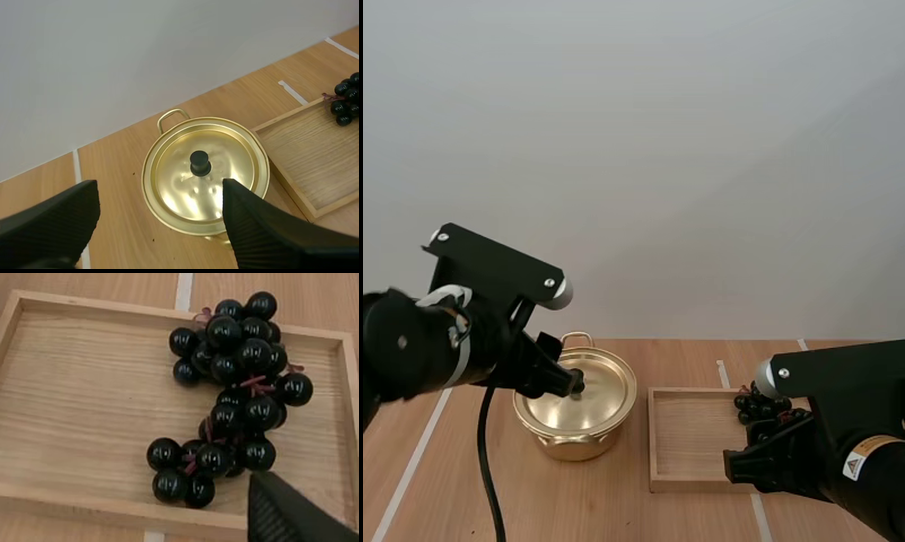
Question: Work out how far the wooden tray @ x=68, y=396 is from the camera's viewpoint. Give it in cm. Just the number.
Answer: 32.9

Question: From the camera's point of view, is the spot at pixel x=1, y=347 or the spot at pixel x=261, y=351 farther away?
Answer: spot at pixel x=1, y=347

Question: Say how much deeper the grapes @ x=234, y=396 sits than the spot at pixel x=302, y=527. Give it in cm. Just the number.
Answer: 21.4

Question: closer to camera: the spot at pixel x=294, y=516 or the spot at pixel x=47, y=358?
Answer: spot at pixel x=294, y=516

Question: distance from the spot at pixel x=60, y=410 to the grapes @ x=234, y=396 in cm? Just the number.
Answer: 11.7

